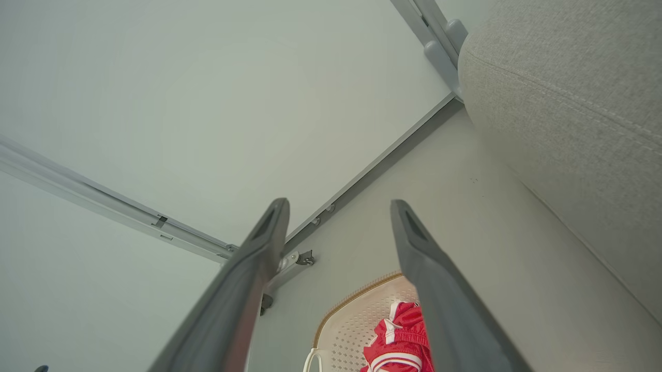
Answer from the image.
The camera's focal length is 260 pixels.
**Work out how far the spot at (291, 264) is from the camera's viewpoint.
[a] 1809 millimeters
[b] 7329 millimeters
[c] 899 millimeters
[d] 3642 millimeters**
c

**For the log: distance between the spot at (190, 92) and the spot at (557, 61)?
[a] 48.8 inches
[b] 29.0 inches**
b

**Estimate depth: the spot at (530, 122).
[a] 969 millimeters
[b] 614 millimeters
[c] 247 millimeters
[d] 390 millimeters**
c

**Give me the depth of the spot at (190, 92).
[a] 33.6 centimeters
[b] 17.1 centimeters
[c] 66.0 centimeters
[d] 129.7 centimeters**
c

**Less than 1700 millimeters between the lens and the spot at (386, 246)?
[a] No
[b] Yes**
b

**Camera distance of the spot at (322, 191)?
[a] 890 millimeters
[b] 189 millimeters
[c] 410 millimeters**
a

